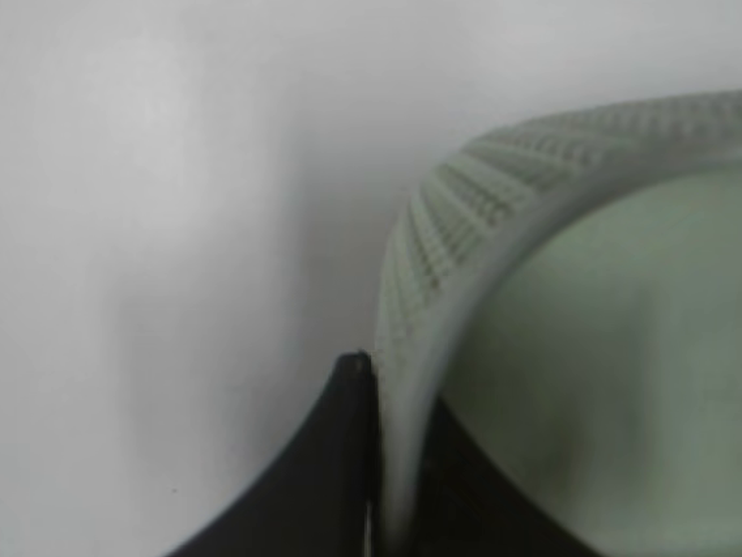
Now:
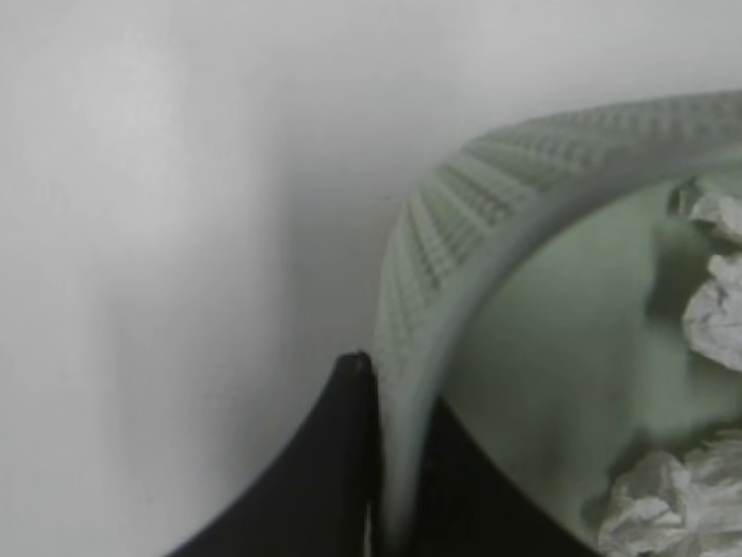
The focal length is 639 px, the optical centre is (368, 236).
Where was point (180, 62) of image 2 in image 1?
[201, 58]
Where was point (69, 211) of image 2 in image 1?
[93, 208]
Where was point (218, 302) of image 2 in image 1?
[241, 297]
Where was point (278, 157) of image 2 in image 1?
[299, 152]
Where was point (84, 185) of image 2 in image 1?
[107, 182]
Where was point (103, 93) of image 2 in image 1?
[125, 90]
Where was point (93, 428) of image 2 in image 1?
[119, 423]
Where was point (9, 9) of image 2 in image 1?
[31, 8]
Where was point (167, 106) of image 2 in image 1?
[188, 102]
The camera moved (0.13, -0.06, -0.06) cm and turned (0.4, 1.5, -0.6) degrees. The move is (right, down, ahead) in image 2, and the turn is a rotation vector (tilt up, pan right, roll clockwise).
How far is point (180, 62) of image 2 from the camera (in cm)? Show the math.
Same point in image 1: (201, 58)
Lens distortion: small
Corrected for the turn = (201, 58) rotated by (-0.4, -1.5, 0.6) degrees = (185, 60)
Parallax in x = 185 - 180 = 5 px, too small to triangulate
Depth by eye ≈ 17.6 cm
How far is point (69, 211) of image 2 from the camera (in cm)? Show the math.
Same point in image 1: (93, 208)
Lens distortion: small
Corrected for the turn = (93, 208) rotated by (-0.4, -1.5, 0.6) degrees = (73, 209)
Parallax in x = 73 - 69 = 4 px, too small to triangulate
Depth by eye ≈ 18.1 cm
